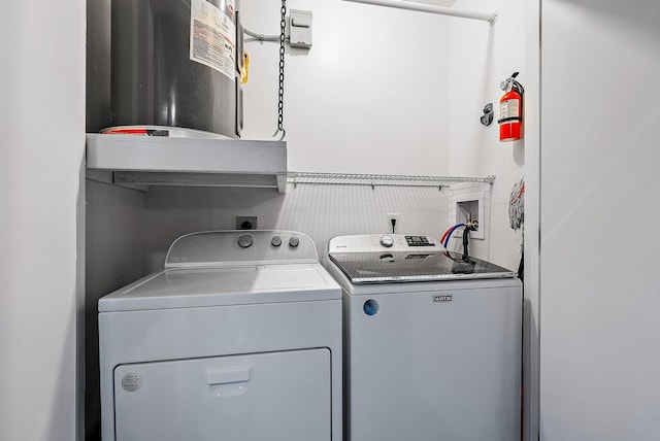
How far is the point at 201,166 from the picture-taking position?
2.98 ft

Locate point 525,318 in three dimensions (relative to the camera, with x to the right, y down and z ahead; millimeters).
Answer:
(782, 394, 1229)

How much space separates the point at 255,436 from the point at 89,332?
24.2 inches

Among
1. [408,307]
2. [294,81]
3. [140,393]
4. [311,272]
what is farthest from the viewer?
[294,81]

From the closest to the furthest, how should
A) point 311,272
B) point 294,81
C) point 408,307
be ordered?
1. point 408,307
2. point 311,272
3. point 294,81

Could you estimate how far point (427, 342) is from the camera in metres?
1.12

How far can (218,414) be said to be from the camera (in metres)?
0.92

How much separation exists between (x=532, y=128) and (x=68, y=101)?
60.8 inches

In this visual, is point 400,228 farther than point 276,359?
Yes

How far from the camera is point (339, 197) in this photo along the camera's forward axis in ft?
6.28

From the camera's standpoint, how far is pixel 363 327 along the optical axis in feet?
3.51

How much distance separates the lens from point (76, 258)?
0.84m

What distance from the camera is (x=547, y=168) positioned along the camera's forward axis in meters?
1.16

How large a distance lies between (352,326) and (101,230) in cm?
96

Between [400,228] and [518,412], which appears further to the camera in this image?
[400,228]

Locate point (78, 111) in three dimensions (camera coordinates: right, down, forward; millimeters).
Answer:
(-701, -304, 858)

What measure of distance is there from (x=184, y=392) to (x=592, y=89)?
1.59m

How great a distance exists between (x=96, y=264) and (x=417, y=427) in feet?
4.17

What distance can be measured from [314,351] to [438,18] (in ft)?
7.35

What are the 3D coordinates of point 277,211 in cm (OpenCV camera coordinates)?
(-31, -5, 184)

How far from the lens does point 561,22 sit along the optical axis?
112 centimetres

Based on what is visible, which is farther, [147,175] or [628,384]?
[147,175]

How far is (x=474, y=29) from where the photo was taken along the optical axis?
184 centimetres
